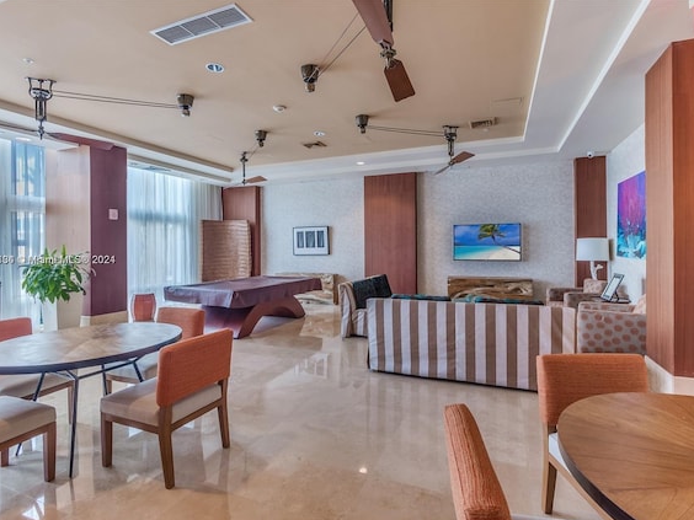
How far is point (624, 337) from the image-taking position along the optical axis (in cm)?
294

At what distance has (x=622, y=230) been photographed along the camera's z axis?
16.5 feet

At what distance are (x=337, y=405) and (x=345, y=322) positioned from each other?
2259 millimetres

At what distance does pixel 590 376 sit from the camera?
1.73 m

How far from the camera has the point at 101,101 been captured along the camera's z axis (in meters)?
4.28

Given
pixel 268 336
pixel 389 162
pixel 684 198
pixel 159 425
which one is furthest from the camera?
pixel 389 162

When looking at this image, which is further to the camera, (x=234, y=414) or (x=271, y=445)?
(x=234, y=414)

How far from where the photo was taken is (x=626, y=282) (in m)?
4.88

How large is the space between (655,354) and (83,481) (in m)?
3.82

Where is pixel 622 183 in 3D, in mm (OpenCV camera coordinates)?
(3718, -1031, 5054)

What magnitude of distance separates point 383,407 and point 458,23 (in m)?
3.04

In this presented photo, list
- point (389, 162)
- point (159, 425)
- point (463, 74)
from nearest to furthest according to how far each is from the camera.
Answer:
point (159, 425), point (463, 74), point (389, 162)

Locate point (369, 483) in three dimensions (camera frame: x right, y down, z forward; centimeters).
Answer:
(13, 125, 210)

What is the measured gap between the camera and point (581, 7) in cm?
232

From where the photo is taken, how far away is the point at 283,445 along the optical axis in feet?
8.27

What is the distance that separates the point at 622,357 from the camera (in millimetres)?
1751

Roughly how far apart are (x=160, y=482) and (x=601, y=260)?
18.7 ft

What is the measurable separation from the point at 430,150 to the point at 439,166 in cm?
88

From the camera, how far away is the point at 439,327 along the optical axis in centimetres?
366

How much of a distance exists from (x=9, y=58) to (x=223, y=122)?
2.13 metres

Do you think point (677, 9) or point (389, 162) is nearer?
point (677, 9)

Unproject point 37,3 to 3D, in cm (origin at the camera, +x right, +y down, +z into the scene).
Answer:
(-210, -174, 259)

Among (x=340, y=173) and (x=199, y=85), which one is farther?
(x=340, y=173)
